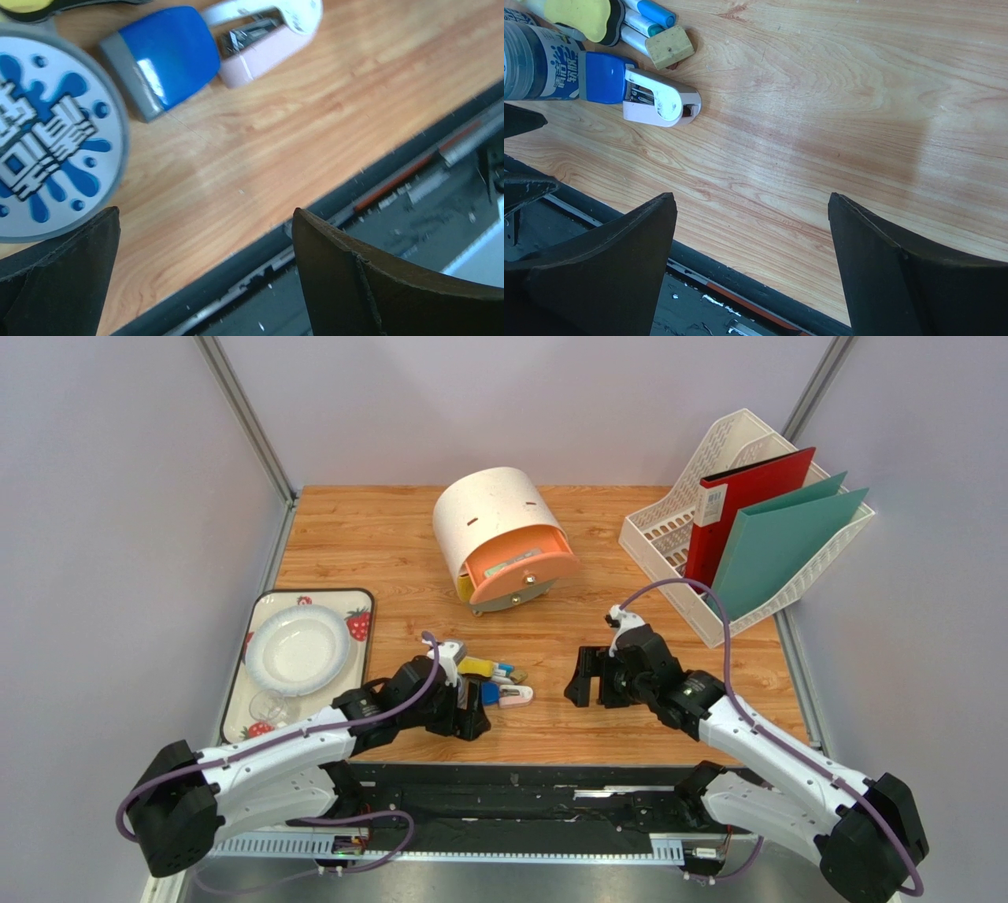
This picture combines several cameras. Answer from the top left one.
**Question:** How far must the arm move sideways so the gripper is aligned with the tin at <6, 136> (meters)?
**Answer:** left: 0.055

